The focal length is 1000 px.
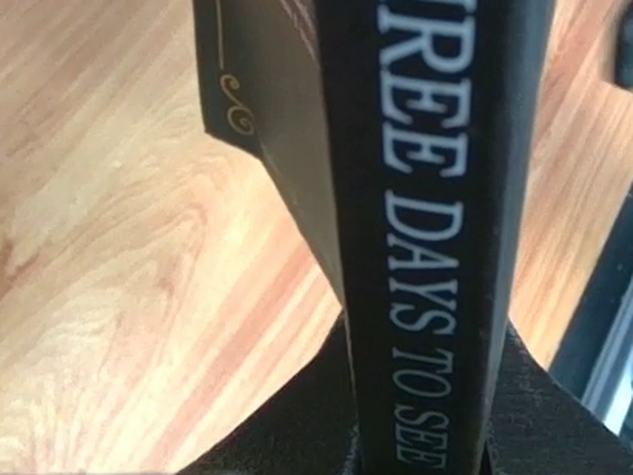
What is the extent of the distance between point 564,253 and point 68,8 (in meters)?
0.241

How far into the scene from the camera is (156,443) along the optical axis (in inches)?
13.35

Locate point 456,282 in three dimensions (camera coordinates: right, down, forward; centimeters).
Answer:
(1.0, 0.3, 6.8)

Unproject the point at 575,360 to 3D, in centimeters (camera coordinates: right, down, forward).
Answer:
(11.9, 5.6, 45.0)

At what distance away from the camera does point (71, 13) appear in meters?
0.349

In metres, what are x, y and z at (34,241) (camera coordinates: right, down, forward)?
(-0.088, 0.001, 0.330)

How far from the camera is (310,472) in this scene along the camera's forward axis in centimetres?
8.1

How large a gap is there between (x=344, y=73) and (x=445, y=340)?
0.025 meters

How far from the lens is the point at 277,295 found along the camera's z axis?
14.64 inches

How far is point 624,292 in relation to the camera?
18.80 inches

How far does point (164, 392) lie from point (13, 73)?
115 mm

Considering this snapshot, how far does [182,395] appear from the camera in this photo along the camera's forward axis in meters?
0.346

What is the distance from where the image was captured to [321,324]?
0.380 m

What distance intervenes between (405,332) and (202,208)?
0.964 ft

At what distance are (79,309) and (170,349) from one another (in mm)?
33

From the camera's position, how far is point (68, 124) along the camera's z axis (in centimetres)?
34.2

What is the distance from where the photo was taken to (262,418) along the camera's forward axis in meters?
0.094
